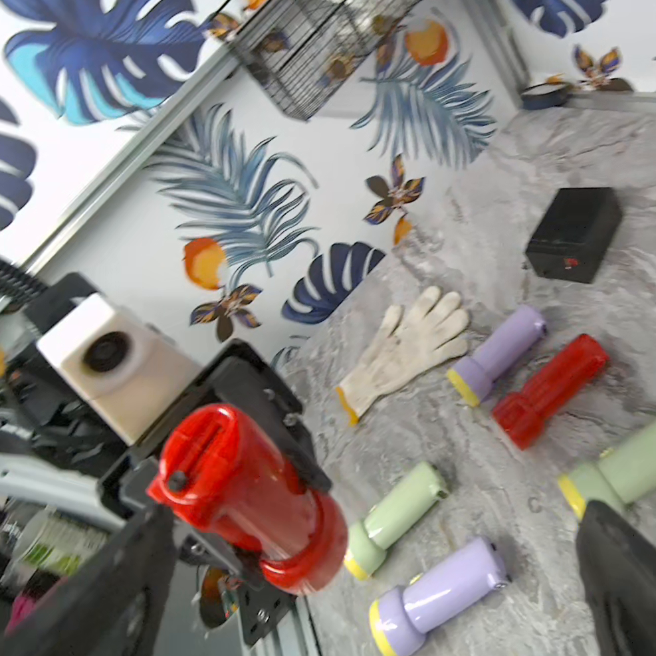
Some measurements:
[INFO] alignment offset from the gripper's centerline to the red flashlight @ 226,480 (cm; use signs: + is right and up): [-5.1, -3.6]
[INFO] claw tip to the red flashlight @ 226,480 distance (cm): 7.6
